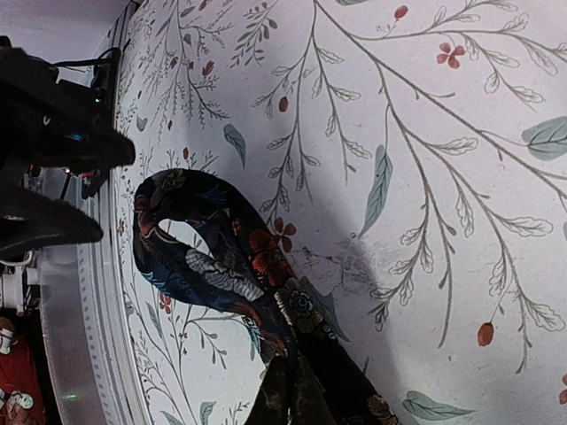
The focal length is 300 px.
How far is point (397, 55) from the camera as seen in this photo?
0.353ft

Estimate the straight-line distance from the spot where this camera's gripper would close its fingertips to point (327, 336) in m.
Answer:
0.023

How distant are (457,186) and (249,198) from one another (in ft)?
0.308

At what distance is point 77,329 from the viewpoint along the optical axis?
0.305m

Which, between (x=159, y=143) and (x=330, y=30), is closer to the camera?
(x=330, y=30)

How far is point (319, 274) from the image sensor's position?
0.119 metres

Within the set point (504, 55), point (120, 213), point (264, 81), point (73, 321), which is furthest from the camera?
point (73, 321)

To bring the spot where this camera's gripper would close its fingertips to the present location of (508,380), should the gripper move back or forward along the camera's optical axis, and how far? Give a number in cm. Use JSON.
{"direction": "back", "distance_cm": 2.3}

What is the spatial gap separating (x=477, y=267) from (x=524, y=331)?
2.8 centimetres

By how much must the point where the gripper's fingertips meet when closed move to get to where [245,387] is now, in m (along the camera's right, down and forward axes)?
(-0.021, 0.038, 0.041)

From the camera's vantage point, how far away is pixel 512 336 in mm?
73

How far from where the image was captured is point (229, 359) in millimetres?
143

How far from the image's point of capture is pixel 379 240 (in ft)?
0.348

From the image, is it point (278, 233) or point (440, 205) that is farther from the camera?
point (278, 233)

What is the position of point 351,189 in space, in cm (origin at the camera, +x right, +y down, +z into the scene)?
(2.6, -0.8, 11.5)

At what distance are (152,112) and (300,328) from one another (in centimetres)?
20.6

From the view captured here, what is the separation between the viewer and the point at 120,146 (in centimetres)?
10.5

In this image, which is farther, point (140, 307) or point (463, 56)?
point (140, 307)

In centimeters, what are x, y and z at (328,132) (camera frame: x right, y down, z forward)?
(1.8, -3.3, 12.4)

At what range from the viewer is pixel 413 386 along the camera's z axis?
0.294 feet

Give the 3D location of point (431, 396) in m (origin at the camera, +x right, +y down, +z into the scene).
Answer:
(0.052, 0.066, 0.085)

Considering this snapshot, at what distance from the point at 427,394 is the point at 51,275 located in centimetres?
57.6

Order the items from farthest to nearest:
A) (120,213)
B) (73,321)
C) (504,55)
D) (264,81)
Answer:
(73,321), (120,213), (264,81), (504,55)

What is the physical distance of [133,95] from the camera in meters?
0.261

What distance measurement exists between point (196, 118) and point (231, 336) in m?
0.133

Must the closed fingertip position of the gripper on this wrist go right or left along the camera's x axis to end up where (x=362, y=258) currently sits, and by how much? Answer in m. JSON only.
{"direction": "right", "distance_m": 0.028}

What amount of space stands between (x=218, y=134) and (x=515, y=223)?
0.151m
